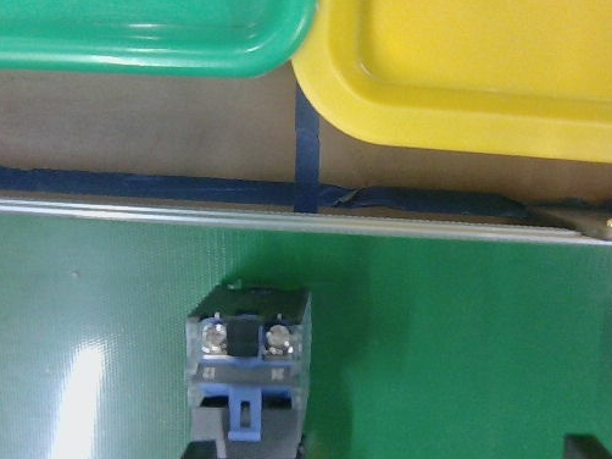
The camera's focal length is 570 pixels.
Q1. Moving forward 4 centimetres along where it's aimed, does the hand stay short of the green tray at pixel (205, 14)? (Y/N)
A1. Y.

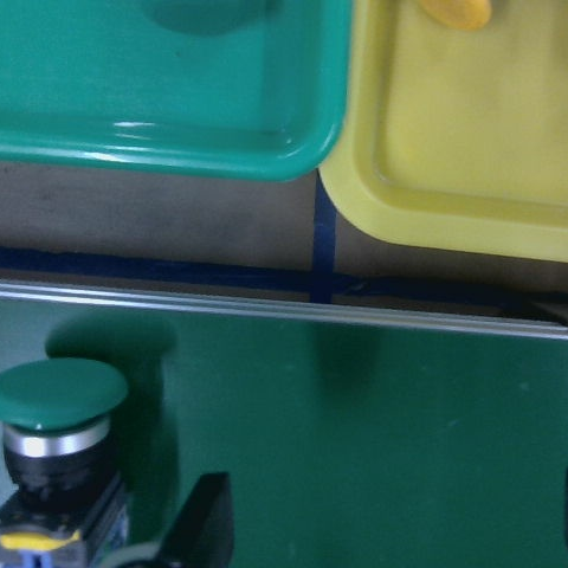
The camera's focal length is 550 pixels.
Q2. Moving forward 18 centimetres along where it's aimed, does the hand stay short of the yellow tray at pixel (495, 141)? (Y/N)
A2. N.

